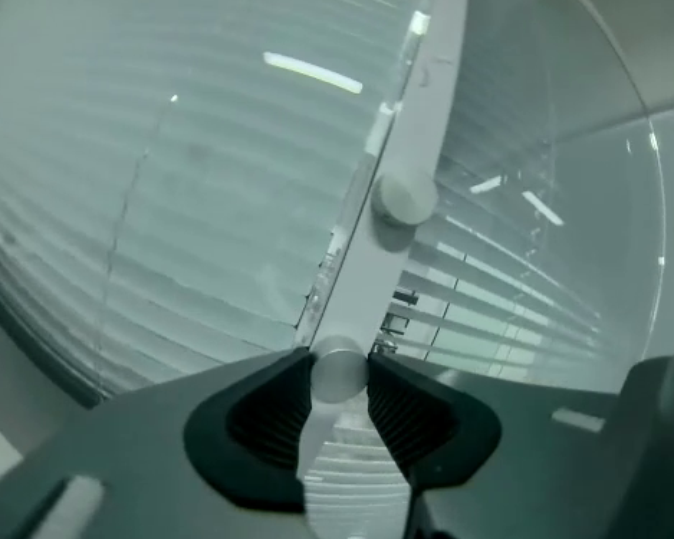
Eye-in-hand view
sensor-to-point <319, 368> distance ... 101 mm.
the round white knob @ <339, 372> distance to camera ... 103 mm.
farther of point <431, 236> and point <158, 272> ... Point <431, 236>.
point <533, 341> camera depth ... 181 mm.
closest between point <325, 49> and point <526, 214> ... Point <325, 49>.
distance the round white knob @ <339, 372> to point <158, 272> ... 117 mm.
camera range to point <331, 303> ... 108 mm.
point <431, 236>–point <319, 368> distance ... 109 mm.
